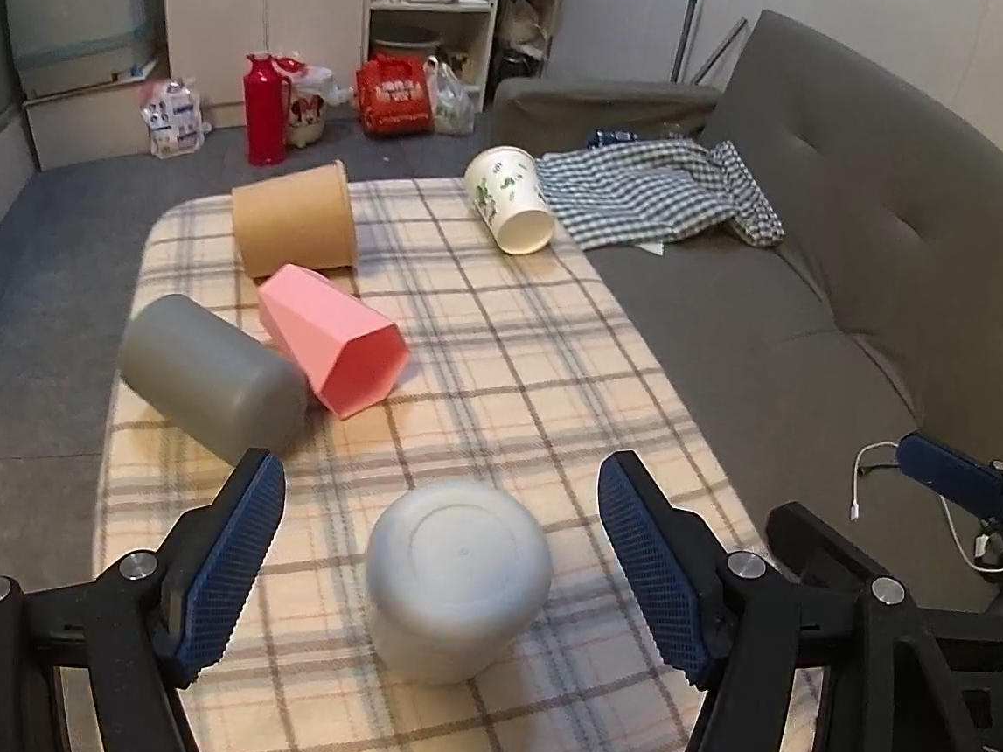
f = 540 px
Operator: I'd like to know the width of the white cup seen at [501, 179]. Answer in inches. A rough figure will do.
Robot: About 2 in
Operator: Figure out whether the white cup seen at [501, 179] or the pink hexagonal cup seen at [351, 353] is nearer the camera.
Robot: The pink hexagonal cup
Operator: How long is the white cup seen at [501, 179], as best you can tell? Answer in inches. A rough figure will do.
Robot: About 4 in
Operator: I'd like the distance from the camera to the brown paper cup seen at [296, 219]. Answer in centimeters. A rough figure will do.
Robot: About 38 cm
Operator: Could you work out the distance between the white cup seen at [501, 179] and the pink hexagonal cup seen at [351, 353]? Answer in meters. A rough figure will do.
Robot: About 0.24 m
